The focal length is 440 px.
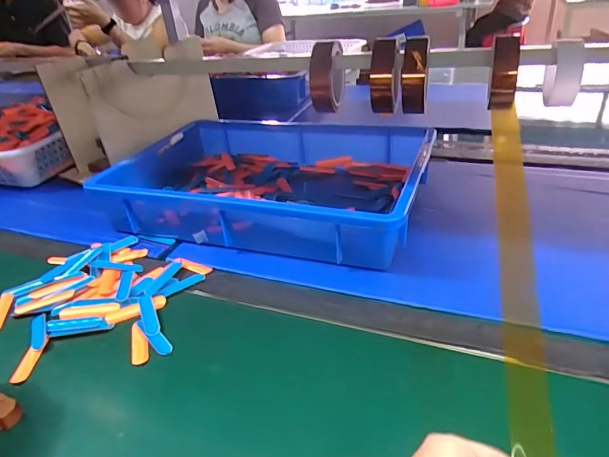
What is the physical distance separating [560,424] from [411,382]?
11.2 centimetres

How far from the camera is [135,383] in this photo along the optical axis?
39.9cm

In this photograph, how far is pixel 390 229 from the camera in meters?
0.47

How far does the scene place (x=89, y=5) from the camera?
1.79m

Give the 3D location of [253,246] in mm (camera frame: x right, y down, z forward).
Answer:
(-65, 23, 573)

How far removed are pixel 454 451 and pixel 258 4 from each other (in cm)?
185.8

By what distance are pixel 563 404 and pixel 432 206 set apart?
35.4cm

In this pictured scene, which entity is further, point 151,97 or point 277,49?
point 277,49

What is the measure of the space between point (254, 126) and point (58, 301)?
43.5 centimetres

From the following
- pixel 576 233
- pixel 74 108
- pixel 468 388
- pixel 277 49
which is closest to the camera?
pixel 468 388

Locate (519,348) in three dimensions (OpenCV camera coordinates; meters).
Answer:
(0.154, 0.086, 0.317)

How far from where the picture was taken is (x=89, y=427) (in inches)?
14.39

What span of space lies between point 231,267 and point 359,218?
0.586 feet

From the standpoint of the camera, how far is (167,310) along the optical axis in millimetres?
482

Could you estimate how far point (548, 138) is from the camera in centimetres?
82.4

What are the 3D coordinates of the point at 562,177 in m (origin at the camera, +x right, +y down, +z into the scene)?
(0.378, -0.074, 0.651)

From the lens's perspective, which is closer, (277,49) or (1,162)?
(1,162)

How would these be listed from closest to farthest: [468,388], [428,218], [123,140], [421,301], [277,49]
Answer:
[468,388]
[421,301]
[428,218]
[123,140]
[277,49]

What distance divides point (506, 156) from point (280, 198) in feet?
1.06

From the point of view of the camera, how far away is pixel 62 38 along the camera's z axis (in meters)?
2.37

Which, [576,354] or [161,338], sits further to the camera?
[161,338]

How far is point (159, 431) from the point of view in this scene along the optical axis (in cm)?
35.7

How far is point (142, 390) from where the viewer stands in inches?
15.43
